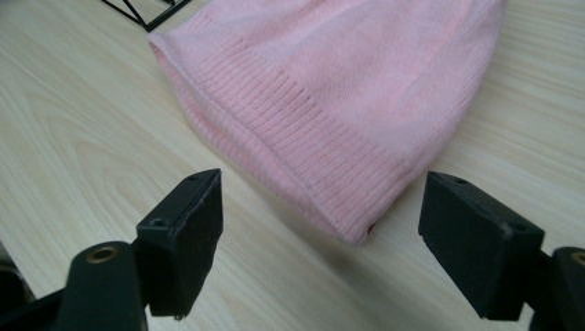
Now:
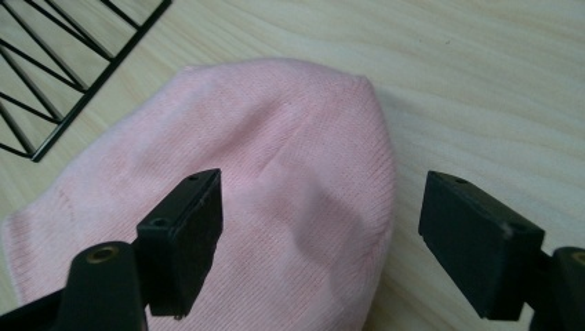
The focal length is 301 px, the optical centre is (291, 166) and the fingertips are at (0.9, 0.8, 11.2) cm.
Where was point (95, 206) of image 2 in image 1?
[244, 14]
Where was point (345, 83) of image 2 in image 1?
out of view
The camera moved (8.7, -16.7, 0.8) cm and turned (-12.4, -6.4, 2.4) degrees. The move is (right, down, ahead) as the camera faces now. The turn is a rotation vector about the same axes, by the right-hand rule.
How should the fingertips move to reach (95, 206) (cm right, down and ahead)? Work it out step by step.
Same point in image 1: (244, 14)
Lens distortion: small
Corrected for the turn = (244, 14) rotated by (12.4, 6.4, -2.4) degrees = (265, -75)
Parallax in y = -75 - 206 = -281 px
Pixels from centre = -75 - 166 = -241 px
Depth = (focal length * move down - pixels from centre * move ahead) / parallax = (301 * (-16.7) - (-241) * 0.8) / (-281) = (-5026.7 - (-192.8)) / (-281) = -4833.9 / (-281) = 17.2 cm
Right of the camera = (x - centre x) * depth / focal length = (95 - 291) * 17.2 / 301 = -11.2 cm
Down from the camera = (y - centre y) * depth / focal length = (206 - 166) * 17.2 / 301 = 2.3 cm
Offset = (right, down, depth) - fingertips = (-11.2, 2.3, 17.2) - (0.9, 0.8, 11.2) = (-12.1, 1.5, 6.0) cm
Between the fingers? no
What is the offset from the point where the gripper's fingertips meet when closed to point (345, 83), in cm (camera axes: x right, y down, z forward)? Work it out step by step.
Same point in image 1: out of view, so can't triangulate
Depth by eye: about 12.8 cm
Right of the camera = (x - centre x) * depth / focal length = (345 - 291) * 12.8 / 301 = 2.3 cm
Down from the camera = (y - centre y) * depth / focal length = (83 - 166) * 12.8 / 301 = -3.5 cm
Offset = (right, down, depth) - fingertips = (2.3, -3.5, 12.8) - (0.9, 0.8, 11.2) = (1.4, -4.3, 1.6) cm
Between the fingers? no
